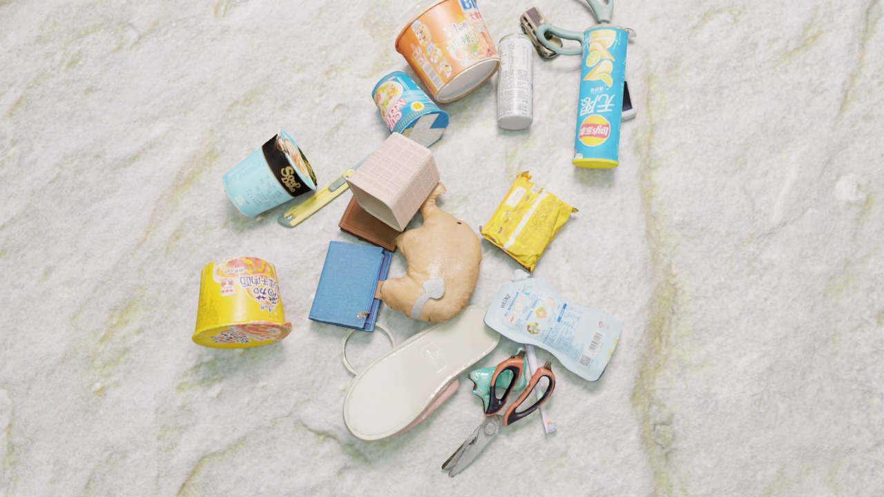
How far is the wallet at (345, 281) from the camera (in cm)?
98.6
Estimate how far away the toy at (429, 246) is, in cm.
96.6
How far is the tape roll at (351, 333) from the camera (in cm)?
97.6
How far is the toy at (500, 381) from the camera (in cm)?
94.1
